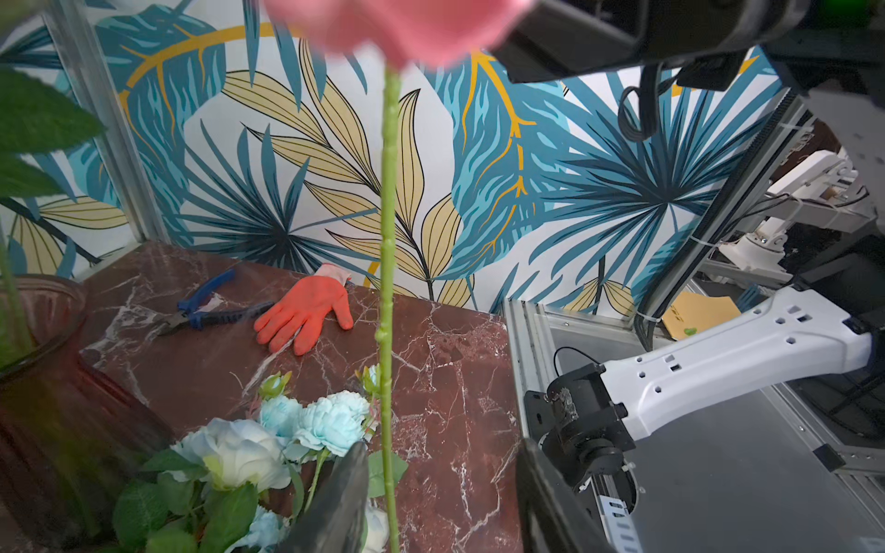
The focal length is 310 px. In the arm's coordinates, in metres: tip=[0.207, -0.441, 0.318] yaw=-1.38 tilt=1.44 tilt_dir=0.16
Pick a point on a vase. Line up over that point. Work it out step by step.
Vase: at (81, 434)
Going straight down, the gripper lands: below the picture
Offset right in the picture ≈ -0.242 m
Offset up in the picture ≈ 0.079 m
Picture right, in the arm's axes = (cos(yaw), sin(yaw)) = (cos(-1.38), sin(-1.38)) = (0.190, -0.982)
Picture up, in the arm's axes = (-sin(yaw), cos(yaw)) = (0.982, 0.190)
Move = offset right × picture right + offset up × picture up = -0.242 × (0.190, -0.982) + 0.079 × (0.982, 0.190) = (0.032, 0.253) m
Goal = tip + move = (0.207, -0.441) + (0.032, 0.253) = (0.239, -0.188) m
Distance to move = √(0.032² + 0.253²) = 0.255 m
Lined up already (within 0.02 m)? 0.255 ≥ 0.02, so no
